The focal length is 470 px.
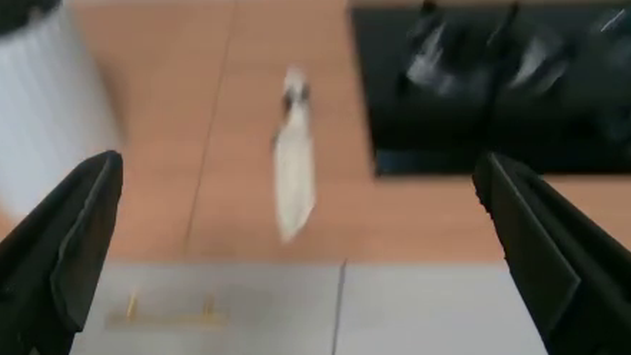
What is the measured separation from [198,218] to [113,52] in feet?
1.166

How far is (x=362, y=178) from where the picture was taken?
49.9cm

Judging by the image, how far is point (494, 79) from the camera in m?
0.601

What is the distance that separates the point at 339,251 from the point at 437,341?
0.252 meters

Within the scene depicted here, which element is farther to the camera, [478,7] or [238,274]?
[478,7]

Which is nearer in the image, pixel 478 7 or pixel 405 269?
pixel 405 269

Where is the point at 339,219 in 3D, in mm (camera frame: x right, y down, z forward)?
(22, 41, 461)

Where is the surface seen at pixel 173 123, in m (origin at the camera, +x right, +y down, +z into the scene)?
(-0.172, -0.065, 0.553)

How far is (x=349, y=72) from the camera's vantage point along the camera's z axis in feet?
2.061

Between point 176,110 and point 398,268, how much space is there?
1.070 feet

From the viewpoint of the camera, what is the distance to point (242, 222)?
455 millimetres

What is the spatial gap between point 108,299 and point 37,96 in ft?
0.808

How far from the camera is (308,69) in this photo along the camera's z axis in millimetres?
633

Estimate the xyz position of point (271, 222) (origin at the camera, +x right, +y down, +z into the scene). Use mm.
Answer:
(-44, 44, 455)

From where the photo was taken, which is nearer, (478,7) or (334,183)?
(334,183)

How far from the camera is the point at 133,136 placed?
21.08 inches

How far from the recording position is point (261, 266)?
42.7 centimetres

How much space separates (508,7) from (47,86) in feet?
2.162

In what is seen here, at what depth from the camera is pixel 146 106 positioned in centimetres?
57.7

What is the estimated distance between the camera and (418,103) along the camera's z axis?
582mm

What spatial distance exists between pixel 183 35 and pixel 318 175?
1.157ft
